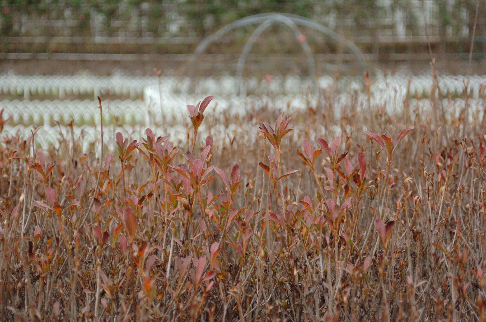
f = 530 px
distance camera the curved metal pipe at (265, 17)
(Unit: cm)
418

